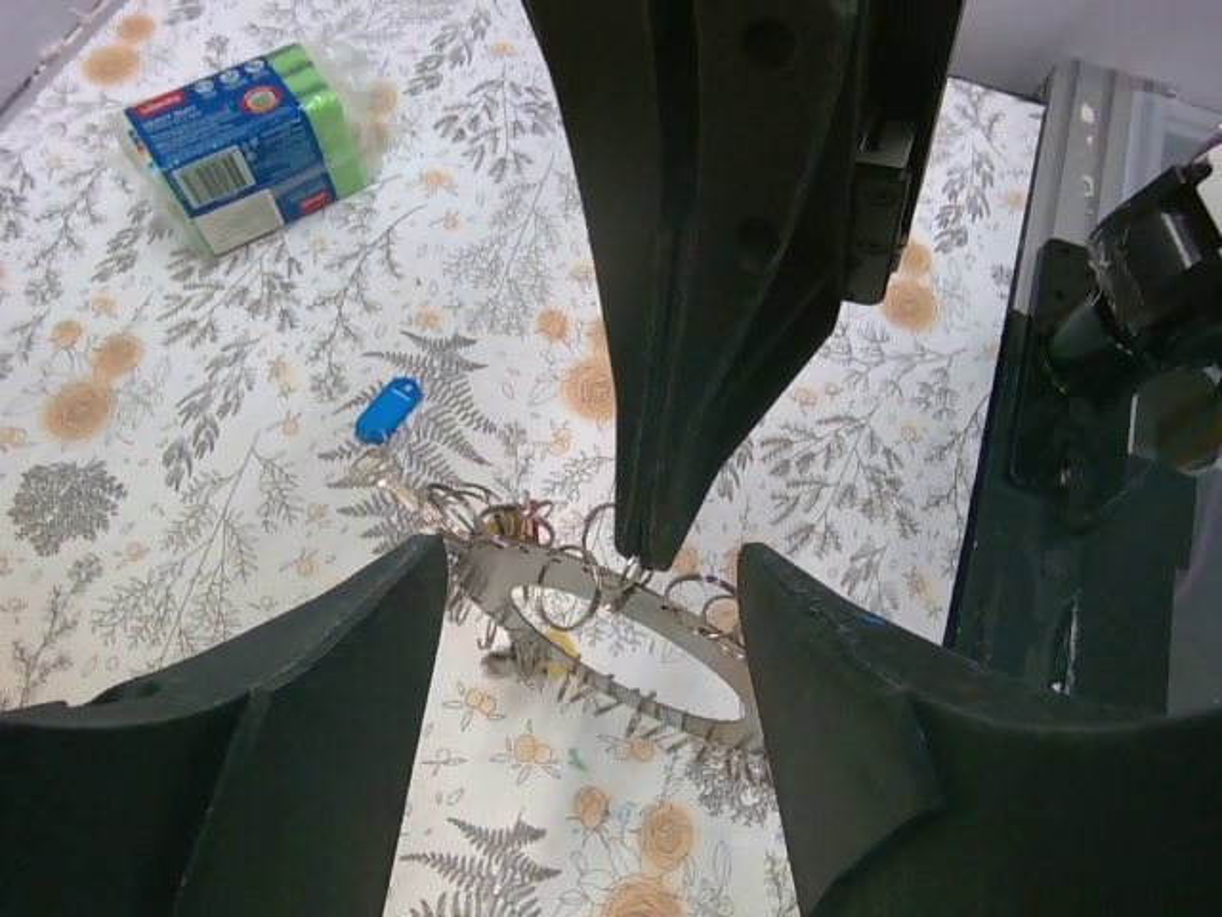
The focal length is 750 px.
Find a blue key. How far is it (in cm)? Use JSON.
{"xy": [388, 411], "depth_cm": 45.0}
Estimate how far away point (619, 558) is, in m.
0.427
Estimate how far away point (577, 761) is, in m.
0.384
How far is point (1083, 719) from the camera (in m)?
0.063
